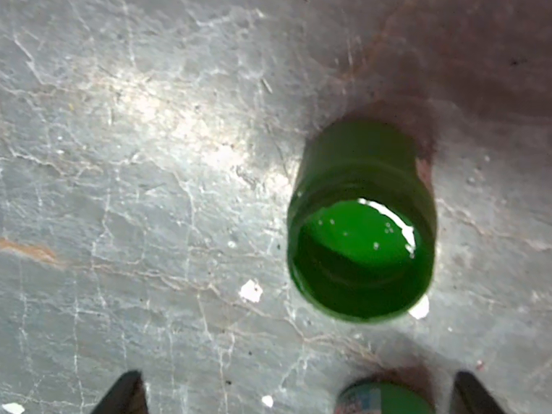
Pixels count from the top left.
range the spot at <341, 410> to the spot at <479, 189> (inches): 3.1
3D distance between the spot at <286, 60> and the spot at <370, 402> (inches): 3.9
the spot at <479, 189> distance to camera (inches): 4.8
